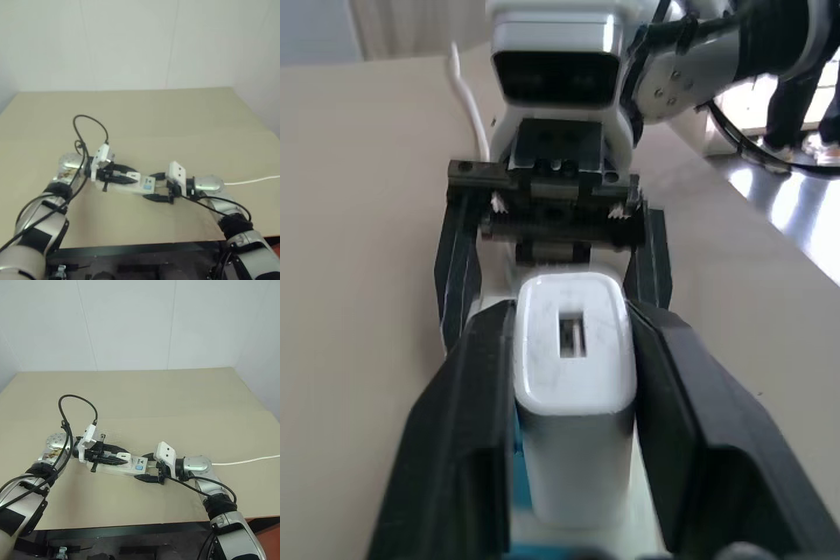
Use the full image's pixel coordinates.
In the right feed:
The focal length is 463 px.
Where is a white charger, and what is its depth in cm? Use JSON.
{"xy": [572, 401], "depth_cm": 8.0}
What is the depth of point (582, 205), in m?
0.186
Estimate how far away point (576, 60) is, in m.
0.139
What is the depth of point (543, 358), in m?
0.087
